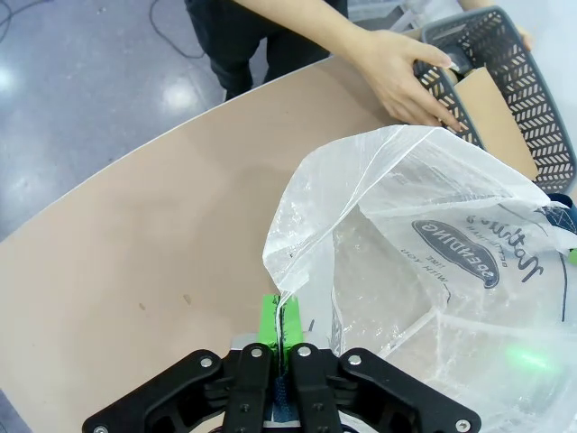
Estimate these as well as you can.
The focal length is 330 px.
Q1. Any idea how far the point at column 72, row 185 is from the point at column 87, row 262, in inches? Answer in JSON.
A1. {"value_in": 43}

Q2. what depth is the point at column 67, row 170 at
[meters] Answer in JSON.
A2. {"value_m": 1.19}

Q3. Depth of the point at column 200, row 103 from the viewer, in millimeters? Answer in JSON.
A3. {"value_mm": 1311}

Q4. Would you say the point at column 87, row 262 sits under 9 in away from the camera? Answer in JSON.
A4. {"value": false}

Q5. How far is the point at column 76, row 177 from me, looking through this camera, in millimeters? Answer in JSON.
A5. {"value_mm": 1198}

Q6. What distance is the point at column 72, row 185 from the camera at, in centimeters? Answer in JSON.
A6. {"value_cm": 119}

